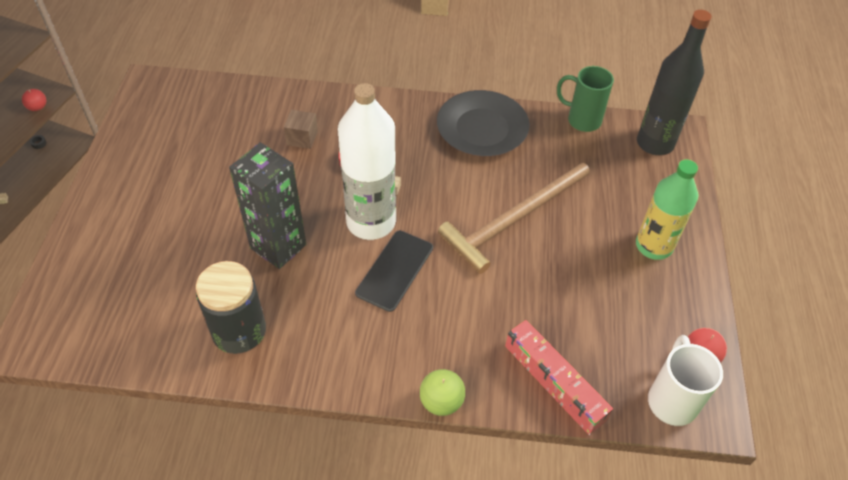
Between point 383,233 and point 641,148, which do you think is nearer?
point 383,233

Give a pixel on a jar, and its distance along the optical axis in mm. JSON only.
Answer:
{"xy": [231, 307], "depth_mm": 1153}

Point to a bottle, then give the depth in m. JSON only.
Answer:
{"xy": [368, 165], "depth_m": 1.244}

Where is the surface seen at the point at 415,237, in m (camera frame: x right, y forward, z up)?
(-0.015, 1.394, 0.004)

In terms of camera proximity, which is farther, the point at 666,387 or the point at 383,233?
the point at 383,233

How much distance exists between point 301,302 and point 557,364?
1.411 feet

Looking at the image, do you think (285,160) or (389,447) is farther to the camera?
(389,447)

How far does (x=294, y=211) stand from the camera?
1.296 meters

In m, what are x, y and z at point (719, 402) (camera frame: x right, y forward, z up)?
(0.457, 1.227, -0.251)

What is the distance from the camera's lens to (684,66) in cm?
137.4

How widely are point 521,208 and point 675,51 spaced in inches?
15.00

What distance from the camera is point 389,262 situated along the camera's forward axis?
136.1 cm

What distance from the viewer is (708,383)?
1.180m

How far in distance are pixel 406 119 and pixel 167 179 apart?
1.547ft

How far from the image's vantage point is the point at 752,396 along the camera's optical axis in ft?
7.080

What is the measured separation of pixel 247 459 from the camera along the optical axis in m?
2.020

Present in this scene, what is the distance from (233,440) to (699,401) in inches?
51.37

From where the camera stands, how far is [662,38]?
305.5 cm

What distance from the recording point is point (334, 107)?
159.5cm
